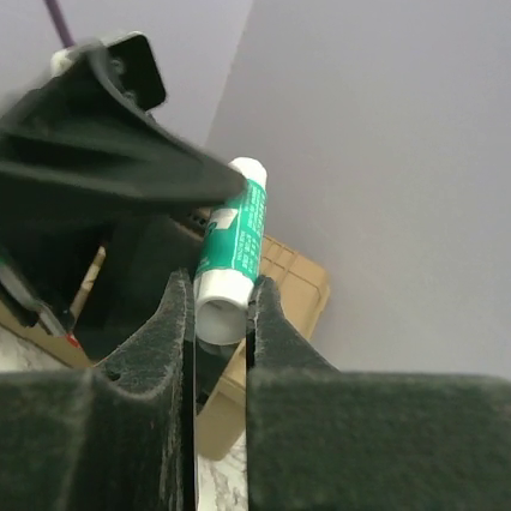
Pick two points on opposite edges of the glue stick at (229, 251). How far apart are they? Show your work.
True size ~ 1.8 cm
Endpoints: (203, 245), (260, 258)
Size in the image = sqrt((260 - 203)**2 + (258 - 245)**2) = 58 px
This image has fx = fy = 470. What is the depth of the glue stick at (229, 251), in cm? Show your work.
Distance from the camera = focal length * true size / size in the image = 470 * 1.8 / 58 = 14.6 cm
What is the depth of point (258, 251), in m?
0.15
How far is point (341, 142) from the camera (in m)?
0.66
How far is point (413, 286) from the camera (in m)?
0.60
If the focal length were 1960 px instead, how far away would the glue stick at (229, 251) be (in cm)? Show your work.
Distance from the camera = focal length * true size / size in the image = 1960 * 1.8 / 58 = 60.8 cm
